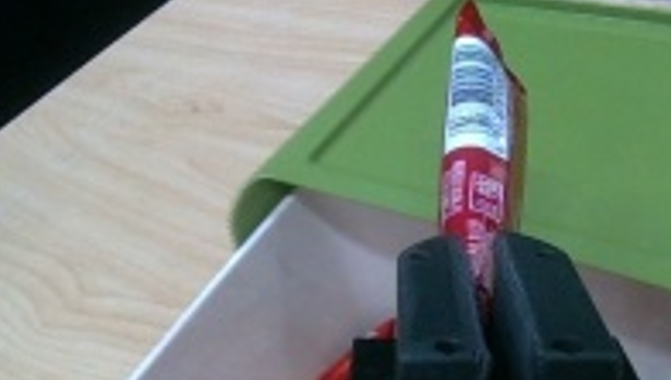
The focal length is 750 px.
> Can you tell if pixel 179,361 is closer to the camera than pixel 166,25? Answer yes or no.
Yes
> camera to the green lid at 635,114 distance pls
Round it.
22 cm
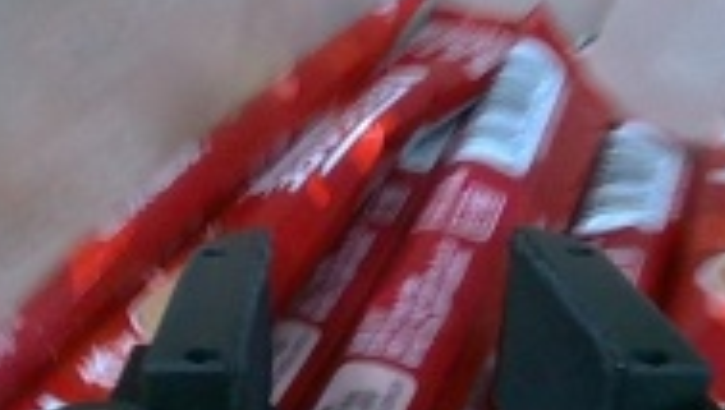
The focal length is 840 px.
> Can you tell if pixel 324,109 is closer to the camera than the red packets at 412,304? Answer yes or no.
No
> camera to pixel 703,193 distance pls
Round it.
15 cm
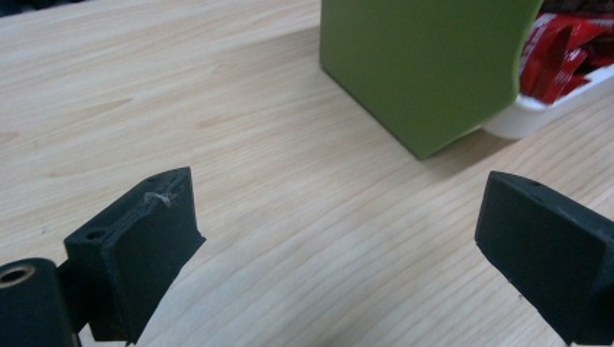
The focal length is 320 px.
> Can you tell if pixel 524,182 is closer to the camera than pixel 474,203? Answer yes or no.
Yes
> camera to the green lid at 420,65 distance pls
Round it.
16 cm
